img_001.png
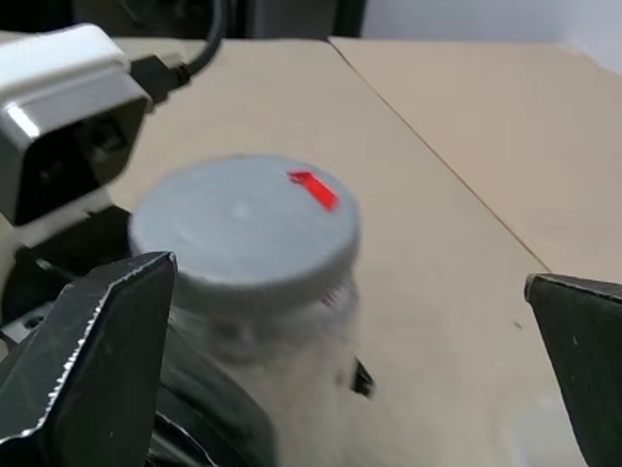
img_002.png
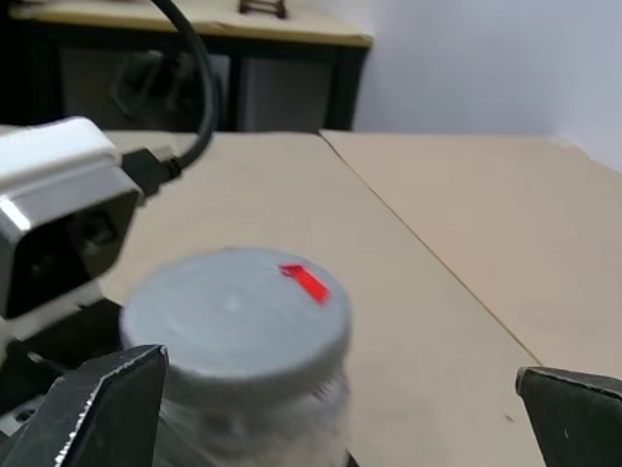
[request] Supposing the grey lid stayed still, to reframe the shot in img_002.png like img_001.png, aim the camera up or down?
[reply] down
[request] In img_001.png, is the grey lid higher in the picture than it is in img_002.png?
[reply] yes
